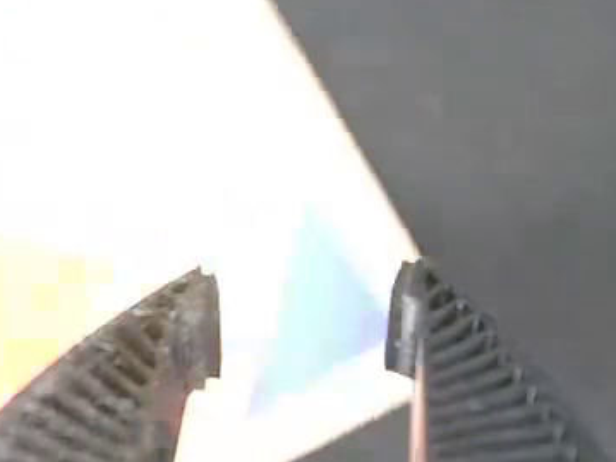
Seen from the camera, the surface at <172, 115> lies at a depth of 0.167 m.
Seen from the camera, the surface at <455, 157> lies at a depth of 0.176 m.
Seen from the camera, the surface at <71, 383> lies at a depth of 0.102 m.
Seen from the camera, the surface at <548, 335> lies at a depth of 0.192 m.
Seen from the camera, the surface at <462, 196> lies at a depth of 0.179 m.
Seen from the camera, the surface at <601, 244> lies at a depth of 0.186 m.
